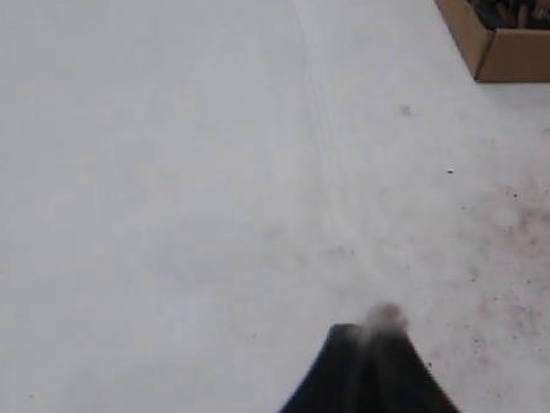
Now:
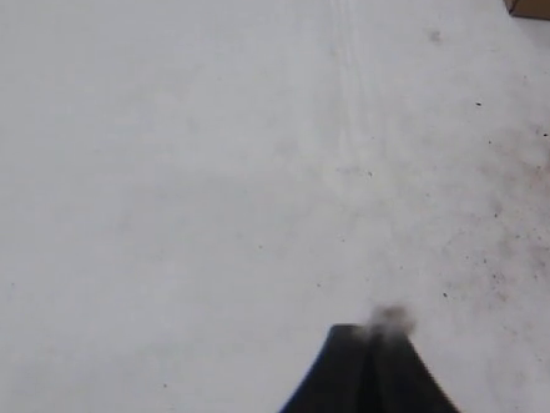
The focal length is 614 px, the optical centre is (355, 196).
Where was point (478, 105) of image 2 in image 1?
[450, 173]
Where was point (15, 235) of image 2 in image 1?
[28, 347]
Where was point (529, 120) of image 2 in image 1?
[499, 182]
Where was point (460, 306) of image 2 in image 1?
[445, 373]
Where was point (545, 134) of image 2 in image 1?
[515, 194]
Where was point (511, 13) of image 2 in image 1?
[476, 80]
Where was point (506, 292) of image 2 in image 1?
[488, 355]
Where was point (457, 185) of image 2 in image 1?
[434, 254]
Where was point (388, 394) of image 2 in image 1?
on the gripper
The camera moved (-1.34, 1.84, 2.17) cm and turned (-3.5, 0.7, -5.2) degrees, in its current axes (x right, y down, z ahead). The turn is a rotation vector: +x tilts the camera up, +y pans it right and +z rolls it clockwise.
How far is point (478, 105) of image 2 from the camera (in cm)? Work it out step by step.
Same point in image 1: (450, 173)
Lens distortion: small
With the camera's turn undone = (450, 173) rotated by (3.5, -0.7, 5.2) degrees = (446, 144)
Disparity in y = 144 − 105 = 39 px
Pixels from centre = 144 − 196 = -52 px
Depth = (focal length × move down − pixels from centre × move ahead) ÷ disparity = (614 × 1.84 − (-52) × 2.17) ÷ 39 = (1129.76 − (-112.84)) ÷ 39 = 1242.6 ÷ 39 = 31.9 cm
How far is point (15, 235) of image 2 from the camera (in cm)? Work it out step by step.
Same point in image 1: (28, 347)
Lens distortion: small
With the camera's turn undone = (28, 347) rotated by (3.5, -0.7, 5.2) degrees = (12, 278)
Disparity in y = 278 − 235 = 43 px
Pixels from centre = 278 − 196 = 82 px
Depth = (focal length × move down − pixels from centre × move ahead) ÷ disparity = (614 × 1.84 − 82 × 2.17) ÷ 43 = (1129.76 − 177.94) ÷ 43 = 951.82 ÷ 43 = 22.1 cm
